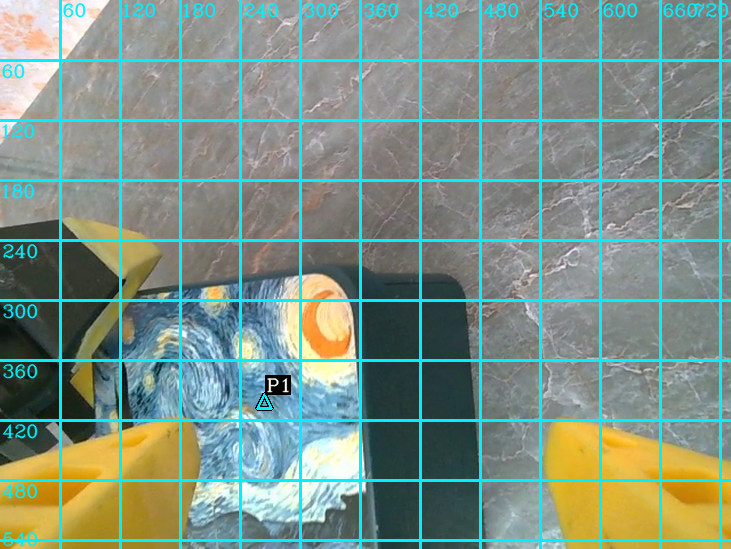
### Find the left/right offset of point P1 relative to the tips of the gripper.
left: 35mm

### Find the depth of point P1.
147mm

